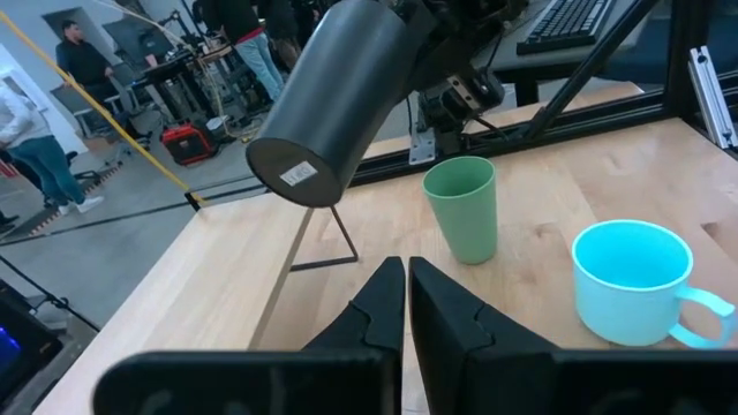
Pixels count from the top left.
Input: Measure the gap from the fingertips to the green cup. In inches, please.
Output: 12.8 inches
